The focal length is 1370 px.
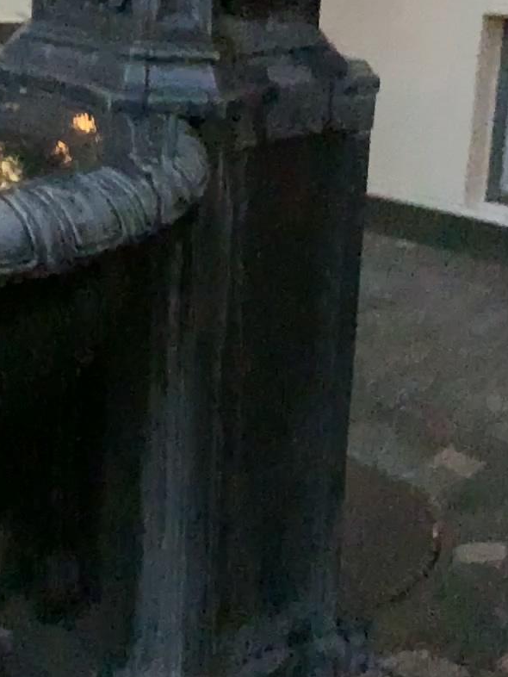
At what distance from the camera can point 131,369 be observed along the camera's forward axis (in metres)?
1.31

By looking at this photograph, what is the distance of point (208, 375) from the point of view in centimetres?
139

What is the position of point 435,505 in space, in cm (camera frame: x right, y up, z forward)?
(34, -31, 265)

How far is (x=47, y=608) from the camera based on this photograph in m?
1.52

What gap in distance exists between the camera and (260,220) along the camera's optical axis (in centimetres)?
138

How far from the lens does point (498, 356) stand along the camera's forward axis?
3340mm

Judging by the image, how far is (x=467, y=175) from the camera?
4108 mm

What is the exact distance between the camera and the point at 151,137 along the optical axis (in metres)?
1.13

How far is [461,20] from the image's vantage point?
3.96 m

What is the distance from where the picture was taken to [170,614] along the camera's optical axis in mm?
1436
